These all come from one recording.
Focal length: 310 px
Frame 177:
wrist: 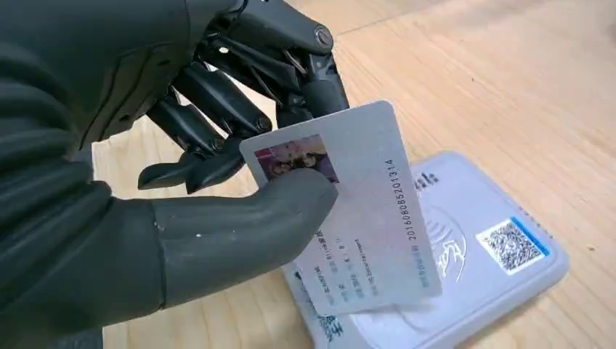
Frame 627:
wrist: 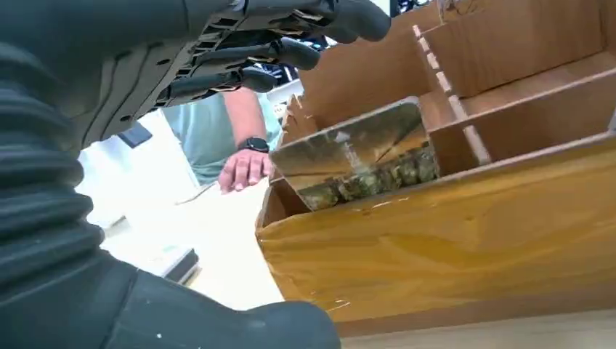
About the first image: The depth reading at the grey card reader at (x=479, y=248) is 0.145 meters.
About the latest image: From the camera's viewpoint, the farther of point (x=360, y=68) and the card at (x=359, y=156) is point (x=360, y=68).
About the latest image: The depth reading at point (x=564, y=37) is 0.189 meters.
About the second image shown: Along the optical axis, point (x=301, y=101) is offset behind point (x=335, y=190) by 0.129 meters.
